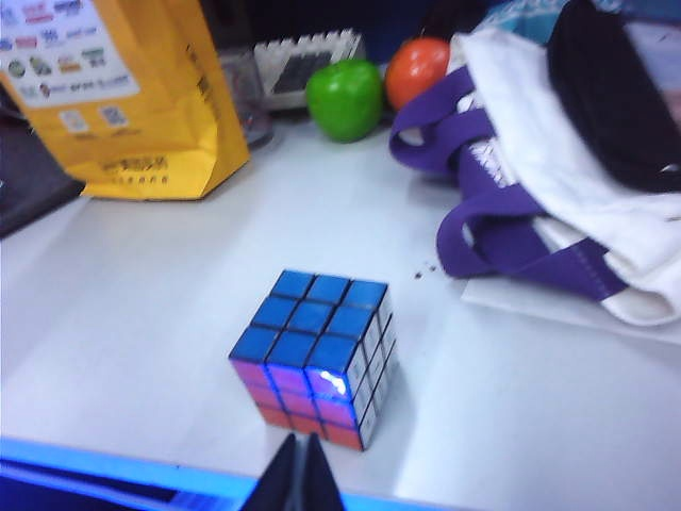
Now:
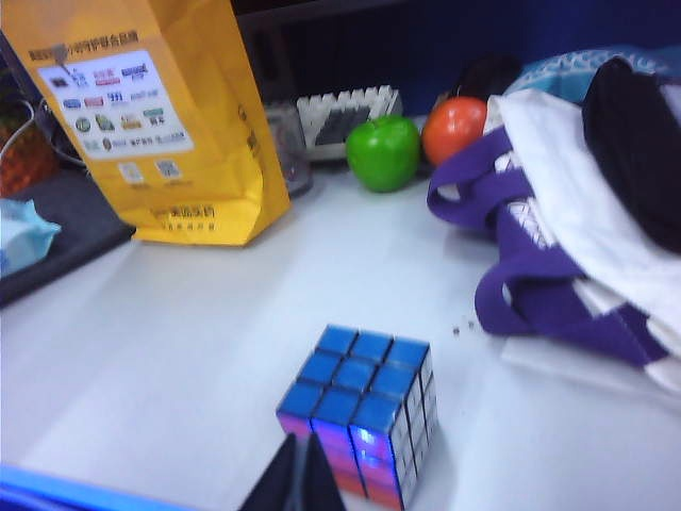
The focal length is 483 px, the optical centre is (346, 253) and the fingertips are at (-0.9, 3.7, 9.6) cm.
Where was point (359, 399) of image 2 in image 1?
[315, 340]
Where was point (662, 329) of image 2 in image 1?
[620, 261]
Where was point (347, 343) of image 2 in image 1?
[303, 286]
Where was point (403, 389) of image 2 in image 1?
[361, 327]
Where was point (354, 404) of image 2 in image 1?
[311, 345]
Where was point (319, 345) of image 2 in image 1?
[275, 290]
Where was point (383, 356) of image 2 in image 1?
[341, 296]
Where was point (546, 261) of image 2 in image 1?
[506, 199]
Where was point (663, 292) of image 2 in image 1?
[622, 225]
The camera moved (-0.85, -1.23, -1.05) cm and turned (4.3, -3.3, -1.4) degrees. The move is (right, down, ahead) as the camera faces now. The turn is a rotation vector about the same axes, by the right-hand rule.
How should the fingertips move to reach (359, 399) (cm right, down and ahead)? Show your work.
Same point in image 1: (315, 340)
Lens distortion: small
With the camera's turn undone = (315, 340) rotated by (-4.3, 3.3, 1.4) degrees = (340, 377)
Parallax in y = 377 - 399 = -22 px
Pixels from centre = 377 - 253 = 124 px
Depth = (focal length × move down - pixels from centre × move ahead) / parallax = (483 × (-1.23) - 124 × (-1.05)) / (-22) = (-594.09 - (-130.2)) / (-22) = -463.89 / (-22) = 21.1 cm
Right of the camera = (x - centre x) × depth / focal length = (359 - 346) × 21.1 / 483 = 0.6 cm
Down from the camera = (y - centre y) × depth / focal length = (399 - 253) × 21.1 / 483 = 6.4 cm
Offset = (right, down, depth) - fingertips = (0.6, 6.4, 21.1) - (-0.9, 3.7, 9.6) = (1.5, 2.7, 11.5) cm
Between the fingers? no
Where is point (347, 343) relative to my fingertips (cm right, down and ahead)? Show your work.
Same point in image 1: (303, 286)
Lens distortion: small
With the camera's turn undone = (303, 286) rotated by (-4.3, 3.3, 1.4) degrees = (329, 322)
Parallax in y = 322 - 343 = -21 px
Pixels from centre = 322 - 253 = 69 px
Depth = (focal length × move down - pixels from centre × move ahead) / parallax = (483 × (-1.23) - 69 × (-1.05)) / (-21) = (-594.09 - (-72.45)) / (-21) = -521.64 / (-21) = 24.8 cm
Right of the camera = (x - centre x) × depth / focal length = (347 - 346) × 24.8 / 483 = 0.1 cm
Down from the camera = (y - centre y) × depth / focal length = (343 - 253) × 24.8 / 483 = 4.6 cm
Offset = (right, down, depth) - fingertips = (0.1, 4.6, 24.8) - (-0.9, 3.7, 9.6) = (1.0, 0.9, 15.2) cm
Between the fingers? no
